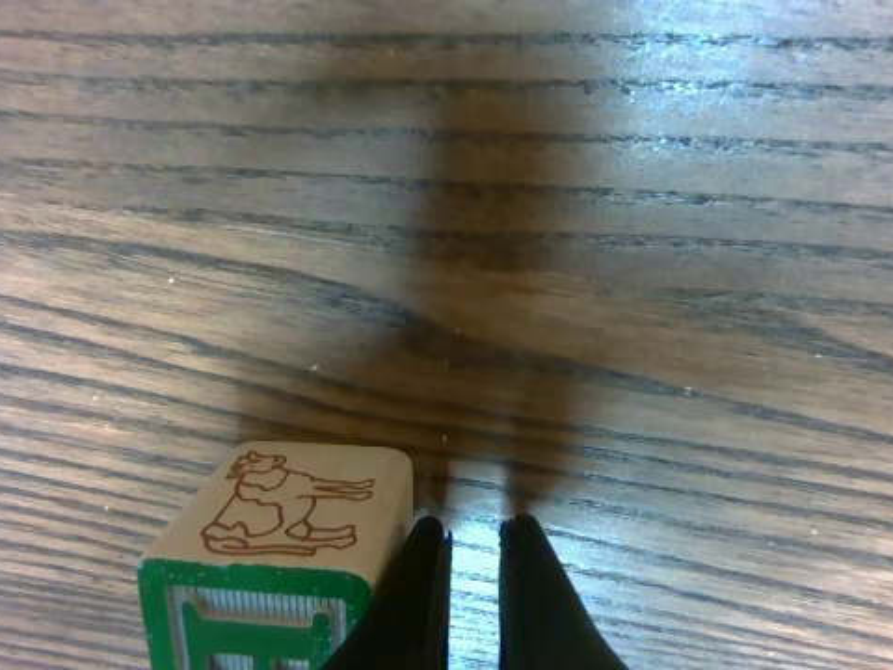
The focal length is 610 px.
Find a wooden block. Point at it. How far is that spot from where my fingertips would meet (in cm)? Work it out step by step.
Where the fingertips would meet: at (461, 550), depth: about 9.5 cm
Wooden block: at (261, 568), depth: about 7.4 cm
Forward = object depth - fingertip depth = 7.4 - 9.5 = -2.1 cm
Right of the fingertips: about -2.4 cm
Down from the fingertips: about -0.5 cm
Total distance = sqrt(forward^2 + right^2 + down^2) = sqrt((-2.1)^2 + (-2.4)^2 + (-0.5)^2) = 3.2 cm
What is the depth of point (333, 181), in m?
0.09
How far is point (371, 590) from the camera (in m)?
0.07
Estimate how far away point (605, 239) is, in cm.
8.7
